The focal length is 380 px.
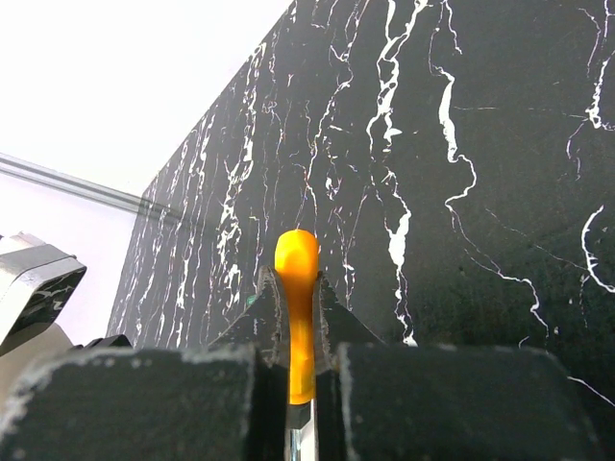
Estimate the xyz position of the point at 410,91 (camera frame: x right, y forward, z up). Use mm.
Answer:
(58, 220, 84)

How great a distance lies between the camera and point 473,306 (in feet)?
0.49

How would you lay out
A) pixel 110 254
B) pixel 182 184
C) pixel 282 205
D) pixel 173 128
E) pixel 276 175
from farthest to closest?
pixel 110 254 > pixel 173 128 > pixel 182 184 > pixel 276 175 > pixel 282 205

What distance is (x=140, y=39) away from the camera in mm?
483

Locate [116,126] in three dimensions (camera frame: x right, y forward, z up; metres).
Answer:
(-0.335, 0.642, 0.186)

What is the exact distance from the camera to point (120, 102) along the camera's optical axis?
1.935ft

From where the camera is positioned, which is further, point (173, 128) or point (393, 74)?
point (173, 128)

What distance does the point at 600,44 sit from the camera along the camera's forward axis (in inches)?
5.55

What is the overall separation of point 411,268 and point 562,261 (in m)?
0.07

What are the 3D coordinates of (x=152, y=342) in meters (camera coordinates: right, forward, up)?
(-0.202, 0.475, -0.137)

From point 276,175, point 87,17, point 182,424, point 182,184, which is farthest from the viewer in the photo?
point 182,184

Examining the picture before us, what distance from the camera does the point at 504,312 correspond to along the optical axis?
140 millimetres

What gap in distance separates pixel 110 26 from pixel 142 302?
37.8 cm

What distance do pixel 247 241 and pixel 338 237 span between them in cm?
12.7

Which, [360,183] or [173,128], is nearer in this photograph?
[360,183]

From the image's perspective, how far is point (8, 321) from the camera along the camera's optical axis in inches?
6.19

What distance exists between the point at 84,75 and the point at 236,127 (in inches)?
10.68

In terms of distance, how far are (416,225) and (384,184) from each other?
0.04 metres

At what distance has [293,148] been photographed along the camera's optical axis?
0.32 metres

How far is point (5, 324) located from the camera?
15.7 cm

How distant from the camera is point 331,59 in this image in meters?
0.31

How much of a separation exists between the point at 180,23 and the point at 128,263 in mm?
477

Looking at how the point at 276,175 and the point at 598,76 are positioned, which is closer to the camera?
the point at 598,76
